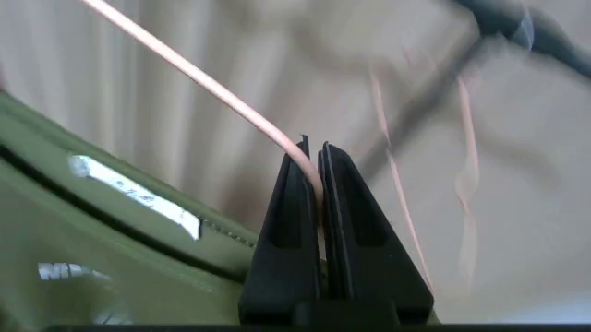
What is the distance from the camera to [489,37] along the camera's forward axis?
0.49m

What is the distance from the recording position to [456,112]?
59.7 centimetres

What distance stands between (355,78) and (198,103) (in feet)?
1.22

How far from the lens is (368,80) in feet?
1.93

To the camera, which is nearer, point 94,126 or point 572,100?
point 572,100

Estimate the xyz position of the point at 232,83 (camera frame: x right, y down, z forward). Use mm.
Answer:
(-137, -186, 670)

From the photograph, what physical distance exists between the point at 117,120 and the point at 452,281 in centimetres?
108.9

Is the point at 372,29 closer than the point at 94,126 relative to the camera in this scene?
Yes

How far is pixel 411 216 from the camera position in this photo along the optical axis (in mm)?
806

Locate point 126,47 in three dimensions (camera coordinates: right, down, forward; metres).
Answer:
(-0.364, -0.262, 0.654)

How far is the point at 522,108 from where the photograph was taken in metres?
0.56

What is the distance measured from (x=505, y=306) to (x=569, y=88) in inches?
27.87

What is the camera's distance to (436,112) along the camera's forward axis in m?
0.61

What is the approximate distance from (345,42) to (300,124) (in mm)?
214

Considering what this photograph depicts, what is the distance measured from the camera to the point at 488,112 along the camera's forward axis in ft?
1.90

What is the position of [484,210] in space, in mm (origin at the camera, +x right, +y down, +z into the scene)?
(466, 106, 737)

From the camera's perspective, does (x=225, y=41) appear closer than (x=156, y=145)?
Yes

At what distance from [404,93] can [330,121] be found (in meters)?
0.17

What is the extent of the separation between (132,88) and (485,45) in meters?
0.74

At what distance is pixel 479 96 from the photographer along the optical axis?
56.6 centimetres

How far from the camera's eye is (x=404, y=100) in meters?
0.60
